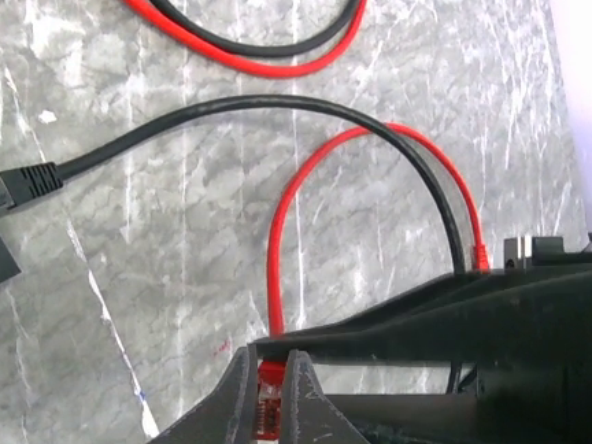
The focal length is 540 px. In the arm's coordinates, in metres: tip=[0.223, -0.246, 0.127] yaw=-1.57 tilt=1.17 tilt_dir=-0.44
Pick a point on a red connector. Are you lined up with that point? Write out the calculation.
Red connector: at (272, 372)
Spot straight below the gripper: (99, 356)
Offset right in the image ≈ -0.017 m (measured parallel to the ground, though from here the point appears right of the landing spot)
Offset up in the image ≈ -0.002 m
Image right, in the arm's axes = (cos(yaw), sin(yaw)) = (cos(-1.57), sin(-1.57)) = (0.001, -1.000)
Image up, in the arm's axes = (-sin(yaw), cos(yaw)) = (1.000, 0.001)
Move = offset right × image right + offset up × image up = -0.017 × (0.001, -1.000) + (-0.002) × (1.000, 0.001) = (-0.002, 0.017) m
Target = tip + move = (0.223, -0.246) + (-0.002, 0.017) = (0.221, -0.229) m
Distance to move = √((-0.002)² + 0.017²) = 0.017 m
Lined up (within 0.02 m)? 0.017 < 0.02, so yes
